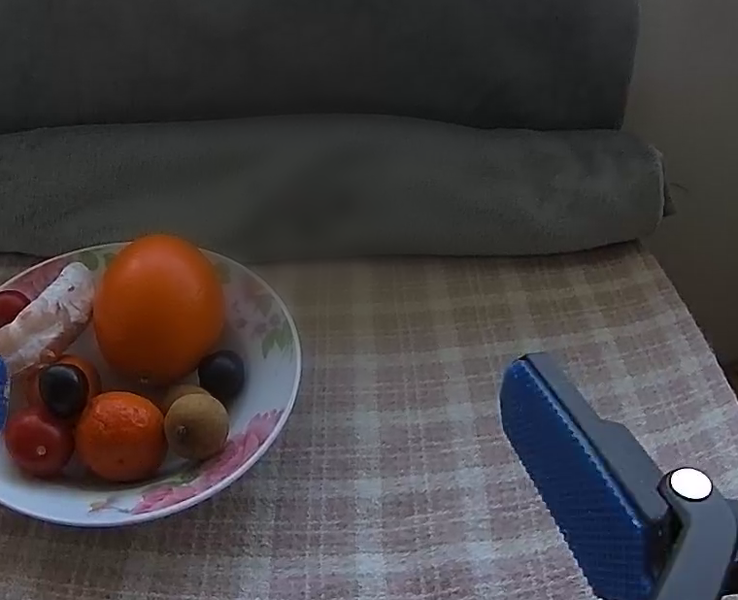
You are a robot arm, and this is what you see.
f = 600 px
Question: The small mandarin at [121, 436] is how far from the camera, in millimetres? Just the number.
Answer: 226

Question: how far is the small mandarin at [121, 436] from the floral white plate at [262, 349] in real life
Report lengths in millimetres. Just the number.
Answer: 86

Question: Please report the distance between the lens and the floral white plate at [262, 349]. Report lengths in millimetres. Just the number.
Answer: 289

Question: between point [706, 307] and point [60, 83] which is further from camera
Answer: point [706, 307]

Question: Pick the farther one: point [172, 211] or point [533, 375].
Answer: point [172, 211]

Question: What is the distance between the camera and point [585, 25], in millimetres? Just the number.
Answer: 341

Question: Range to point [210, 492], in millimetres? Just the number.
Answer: 219

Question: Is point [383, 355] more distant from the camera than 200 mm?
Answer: yes

